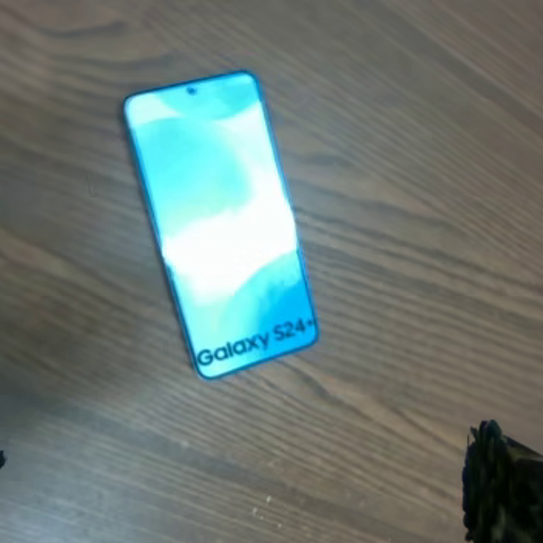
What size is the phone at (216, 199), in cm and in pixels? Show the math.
Physical size ≈ 15.6 cm
Edges: (186, 83), (259, 362)
Apparent size = √((259 - 186)² + (362 - 83)²) = 288 px
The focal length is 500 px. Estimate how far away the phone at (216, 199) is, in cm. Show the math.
Distance = focal length · physical size / apparent size = 500 · 15.6 / 288 = 27.1 cm
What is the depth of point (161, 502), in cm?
28.6
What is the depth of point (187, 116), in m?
0.261
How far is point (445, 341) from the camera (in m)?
0.327
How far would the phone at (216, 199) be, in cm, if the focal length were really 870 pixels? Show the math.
Distance = focal length · physical size / apparent size = 870 · 15.6 / 288 = 47.1 cm
